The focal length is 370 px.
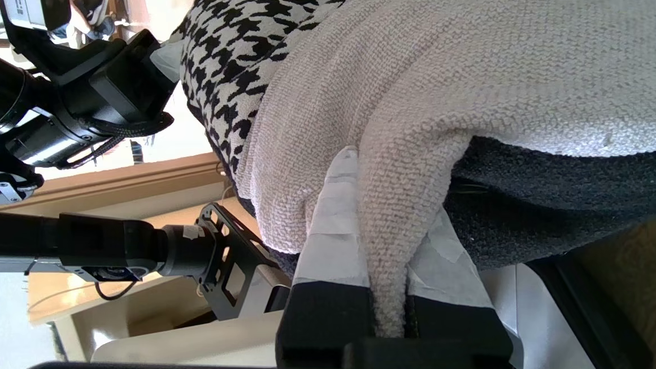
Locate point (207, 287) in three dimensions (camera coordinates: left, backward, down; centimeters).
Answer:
(20.2, -62.4, 17.3)

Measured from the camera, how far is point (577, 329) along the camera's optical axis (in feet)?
1.26

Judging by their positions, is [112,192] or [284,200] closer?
[284,200]

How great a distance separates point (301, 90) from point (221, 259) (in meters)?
0.55

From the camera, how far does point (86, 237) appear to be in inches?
21.88

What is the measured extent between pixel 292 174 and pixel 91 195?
4.876ft

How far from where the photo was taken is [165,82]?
0.30m

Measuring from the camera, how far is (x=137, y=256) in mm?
569

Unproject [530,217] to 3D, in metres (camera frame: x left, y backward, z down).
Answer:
(-0.075, -0.133, 0.012)

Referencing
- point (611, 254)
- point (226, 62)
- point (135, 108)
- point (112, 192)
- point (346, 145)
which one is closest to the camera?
point (346, 145)

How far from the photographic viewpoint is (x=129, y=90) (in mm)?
287

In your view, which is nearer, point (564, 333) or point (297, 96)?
point (297, 96)

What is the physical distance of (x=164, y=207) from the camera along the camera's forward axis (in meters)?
1.59

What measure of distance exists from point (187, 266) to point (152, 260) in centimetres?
5.4

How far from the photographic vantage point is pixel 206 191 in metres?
1.71

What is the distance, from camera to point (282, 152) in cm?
14.0

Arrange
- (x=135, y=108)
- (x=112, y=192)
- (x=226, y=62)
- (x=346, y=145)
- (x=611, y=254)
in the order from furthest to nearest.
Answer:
(x=112, y=192), (x=611, y=254), (x=135, y=108), (x=226, y=62), (x=346, y=145)

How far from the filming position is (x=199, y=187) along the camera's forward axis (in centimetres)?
167.4

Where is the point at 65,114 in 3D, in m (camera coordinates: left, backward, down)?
(0.217, -0.309, -0.058)

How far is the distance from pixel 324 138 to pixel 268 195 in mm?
32

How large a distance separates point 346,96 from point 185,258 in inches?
21.90

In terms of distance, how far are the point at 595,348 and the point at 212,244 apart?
1.804 ft

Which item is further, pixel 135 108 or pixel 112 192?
pixel 112 192
